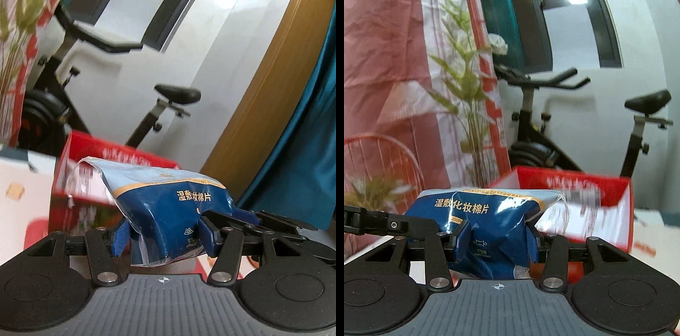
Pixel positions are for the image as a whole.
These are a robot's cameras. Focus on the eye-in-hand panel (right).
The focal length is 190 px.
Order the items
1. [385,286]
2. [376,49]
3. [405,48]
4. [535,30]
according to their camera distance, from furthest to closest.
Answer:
1. [535,30]
2. [405,48]
3. [376,49]
4. [385,286]

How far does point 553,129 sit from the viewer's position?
4.101 ft

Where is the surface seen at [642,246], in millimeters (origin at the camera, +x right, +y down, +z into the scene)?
(303, 168, 338)

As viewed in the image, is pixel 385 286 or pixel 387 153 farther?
pixel 387 153

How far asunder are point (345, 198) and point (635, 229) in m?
0.758

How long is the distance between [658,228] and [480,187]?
72.1 cm

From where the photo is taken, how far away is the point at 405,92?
0.505m

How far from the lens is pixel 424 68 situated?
55.3 centimetres

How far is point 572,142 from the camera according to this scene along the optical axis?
1208 millimetres

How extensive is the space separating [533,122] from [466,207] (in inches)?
45.90

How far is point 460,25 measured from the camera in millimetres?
656

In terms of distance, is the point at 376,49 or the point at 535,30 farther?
the point at 535,30

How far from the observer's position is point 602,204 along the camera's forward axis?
42.4 centimetres

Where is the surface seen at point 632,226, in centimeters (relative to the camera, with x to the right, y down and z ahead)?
(18.5, 8.4, 24.1)

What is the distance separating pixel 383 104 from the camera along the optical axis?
0.448 meters

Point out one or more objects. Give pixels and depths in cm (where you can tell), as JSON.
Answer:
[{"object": "exercise bike", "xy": [527, 125], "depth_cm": 102.6}, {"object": "red wire chair", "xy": [369, 165]}, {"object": "open red box", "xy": [578, 202]}]

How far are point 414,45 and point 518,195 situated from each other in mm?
648

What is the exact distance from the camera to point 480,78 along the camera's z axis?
0.796m
